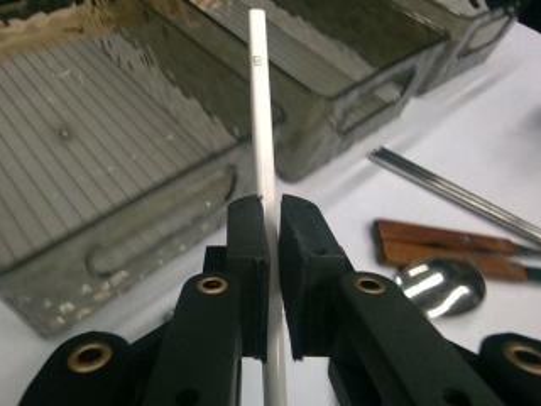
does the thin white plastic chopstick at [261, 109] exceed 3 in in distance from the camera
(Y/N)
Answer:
Y
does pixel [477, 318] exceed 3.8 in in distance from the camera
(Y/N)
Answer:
Y
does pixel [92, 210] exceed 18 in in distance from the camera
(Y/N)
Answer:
N
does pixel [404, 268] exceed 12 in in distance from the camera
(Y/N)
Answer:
N
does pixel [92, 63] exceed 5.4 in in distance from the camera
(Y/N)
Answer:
Y
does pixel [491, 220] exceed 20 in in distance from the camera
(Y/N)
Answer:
N
